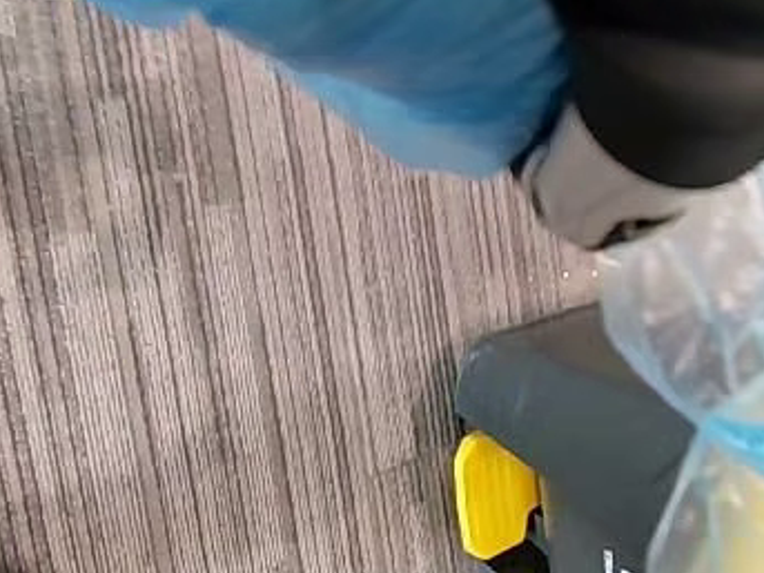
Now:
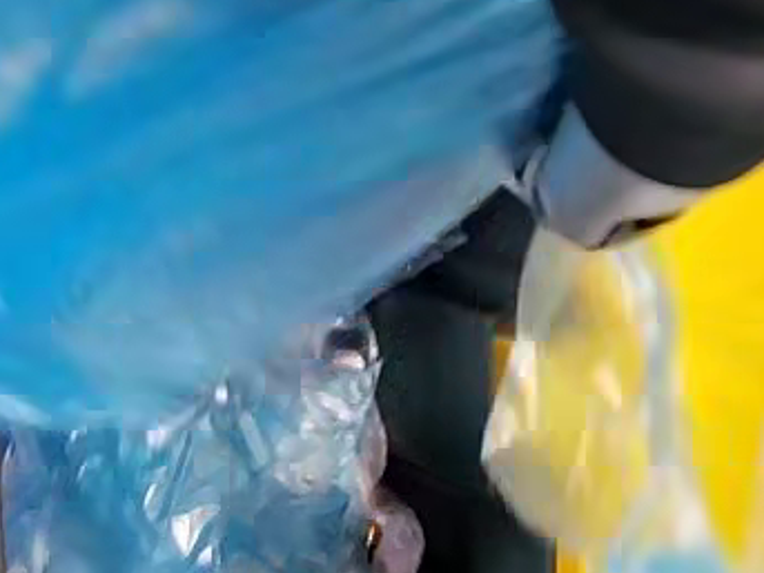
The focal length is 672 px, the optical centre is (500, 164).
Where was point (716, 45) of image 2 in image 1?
on the gripper
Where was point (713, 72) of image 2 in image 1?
on the gripper
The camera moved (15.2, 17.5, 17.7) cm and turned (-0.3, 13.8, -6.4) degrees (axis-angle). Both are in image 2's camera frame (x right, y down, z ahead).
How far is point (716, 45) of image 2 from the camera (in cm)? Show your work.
Same point in image 1: it moves with the camera, so can't triangulate
Depth by eye ~ 8.2 cm
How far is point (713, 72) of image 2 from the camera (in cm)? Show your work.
Same point in image 1: it moves with the camera, so can't triangulate
Depth by eye ~ 8.4 cm
